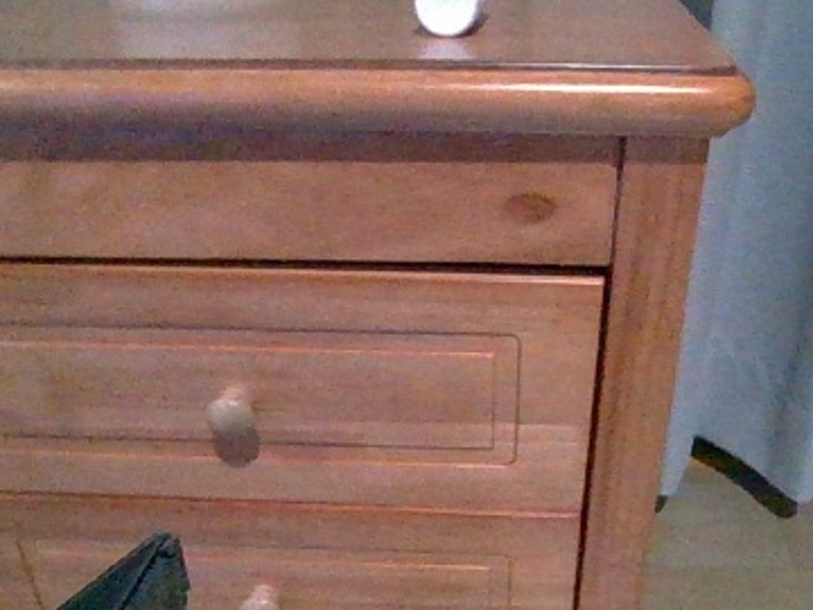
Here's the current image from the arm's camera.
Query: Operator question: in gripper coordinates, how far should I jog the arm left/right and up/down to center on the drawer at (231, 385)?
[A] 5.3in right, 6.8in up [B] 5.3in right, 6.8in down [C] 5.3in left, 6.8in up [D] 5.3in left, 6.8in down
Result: [D] 5.3in left, 6.8in down
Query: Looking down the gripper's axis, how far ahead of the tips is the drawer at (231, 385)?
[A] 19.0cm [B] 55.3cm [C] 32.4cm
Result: [C] 32.4cm
